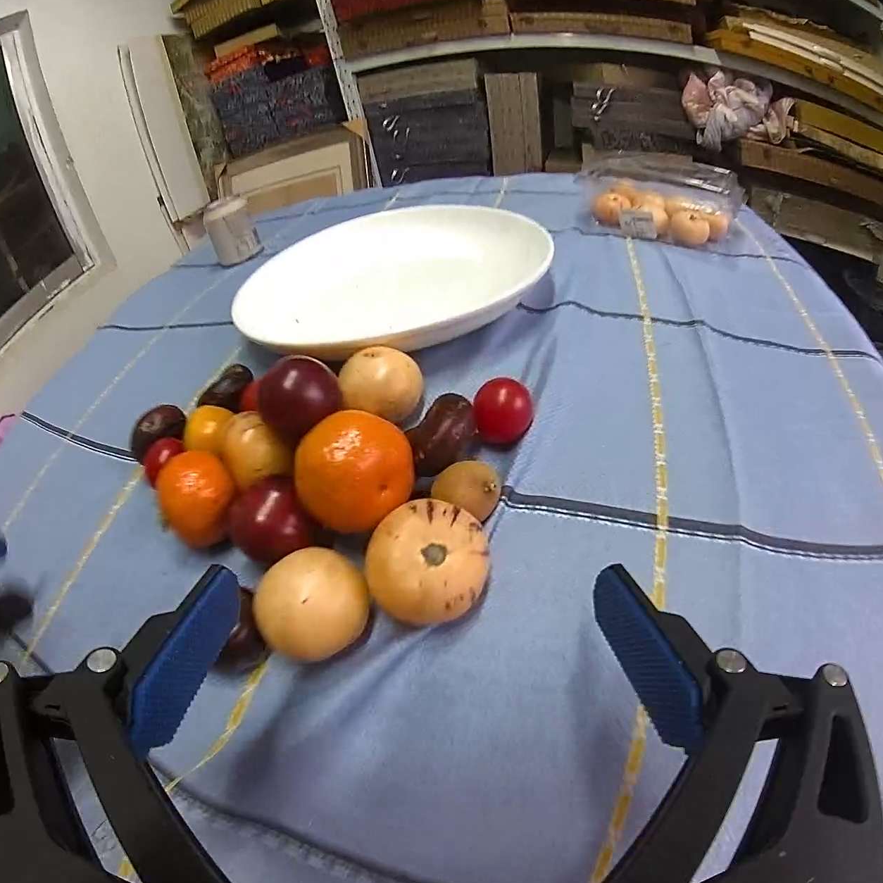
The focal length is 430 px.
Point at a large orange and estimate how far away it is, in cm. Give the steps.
Position in the image: (352, 460)
Edge pixels: (305, 508), (400, 430)
Span in the image = sqrt((400 - 305)^2 + (508 - 430)^2) = 123 px
Real span ≈ 4.8 cm
Distance = focal length * real span / span in the image = 430 * 4.8 / 123 = 16.8 cm
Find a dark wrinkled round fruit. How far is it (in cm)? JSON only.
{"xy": [160, 422], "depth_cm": 23.6}
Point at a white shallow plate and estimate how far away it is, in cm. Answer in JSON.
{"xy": [411, 279], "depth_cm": 34.5}
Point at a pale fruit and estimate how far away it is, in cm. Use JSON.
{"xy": [309, 603], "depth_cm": 14.4}
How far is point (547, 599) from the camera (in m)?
0.15
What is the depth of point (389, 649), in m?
0.15
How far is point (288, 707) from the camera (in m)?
0.14
